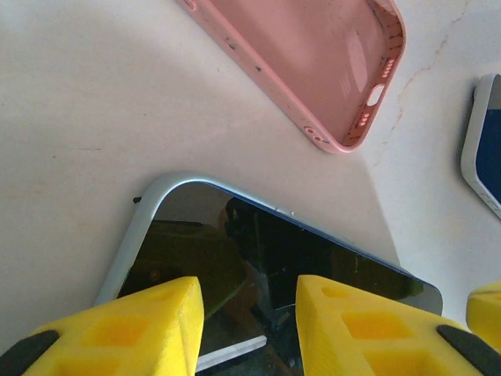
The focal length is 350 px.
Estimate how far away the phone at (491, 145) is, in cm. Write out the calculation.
Real size ~ 8.5 cm
Opposite edges: (491, 74), (491, 209)
Apparent size = 209 - 74 = 135 px
Distance from the camera = focal length * real size / apparent size = 350 * 8.5 / 135 = 22.0 cm
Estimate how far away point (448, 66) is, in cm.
19.7
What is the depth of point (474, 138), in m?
0.198
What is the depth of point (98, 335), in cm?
6.6
